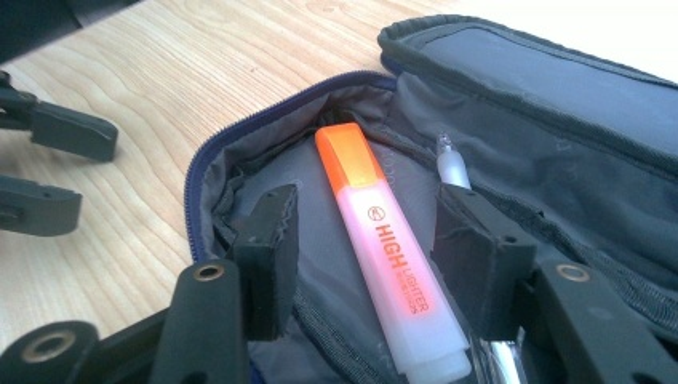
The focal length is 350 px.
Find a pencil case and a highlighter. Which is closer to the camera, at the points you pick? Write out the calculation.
Pencil case: at (557, 119), depth: about 13.9 cm
Highlighter: at (427, 341), depth: about 11.4 cm
Comparison: 11.4 < 13.9
Closer: highlighter
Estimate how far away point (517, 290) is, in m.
0.071
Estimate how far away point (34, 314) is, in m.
0.157
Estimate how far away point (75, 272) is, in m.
0.167
